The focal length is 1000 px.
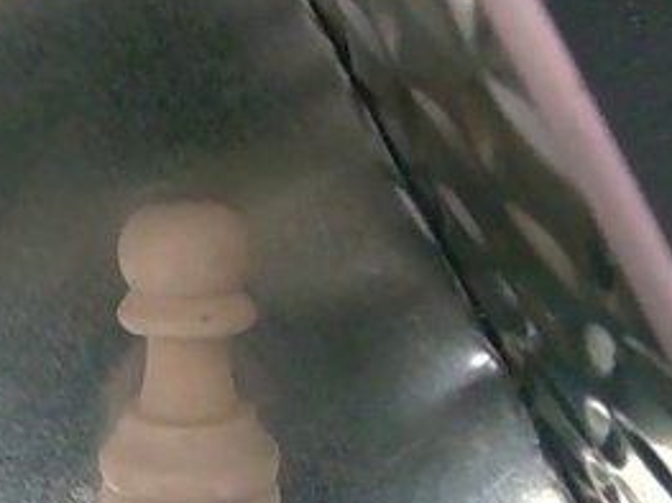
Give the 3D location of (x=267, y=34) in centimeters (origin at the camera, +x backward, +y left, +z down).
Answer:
(-9.3, 0.7, -2.0)

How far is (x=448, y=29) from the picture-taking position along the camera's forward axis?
5.7cm

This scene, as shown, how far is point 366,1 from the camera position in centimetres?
7.3

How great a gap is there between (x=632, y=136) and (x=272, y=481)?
0.155ft

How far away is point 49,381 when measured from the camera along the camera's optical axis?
0.094 m

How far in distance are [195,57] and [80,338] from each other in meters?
0.029

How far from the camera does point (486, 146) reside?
0.064 metres

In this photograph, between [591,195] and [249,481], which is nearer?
[591,195]

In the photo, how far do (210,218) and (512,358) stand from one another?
33mm

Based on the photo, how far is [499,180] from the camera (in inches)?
2.57

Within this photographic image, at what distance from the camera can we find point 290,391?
0.097 metres

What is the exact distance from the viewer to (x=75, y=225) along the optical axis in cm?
9.3

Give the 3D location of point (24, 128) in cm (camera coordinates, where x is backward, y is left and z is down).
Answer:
(-9.1, 2.9, -1.2)

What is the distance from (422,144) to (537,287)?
0.017 metres

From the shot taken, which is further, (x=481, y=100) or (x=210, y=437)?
(x=210, y=437)

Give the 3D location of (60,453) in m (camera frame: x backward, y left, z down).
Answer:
(-0.094, 0.027, 0.020)

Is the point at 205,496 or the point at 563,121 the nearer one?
the point at 563,121

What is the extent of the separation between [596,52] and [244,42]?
0.108 feet

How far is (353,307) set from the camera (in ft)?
0.321

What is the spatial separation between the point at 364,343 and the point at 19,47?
43 mm

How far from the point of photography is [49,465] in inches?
3.70
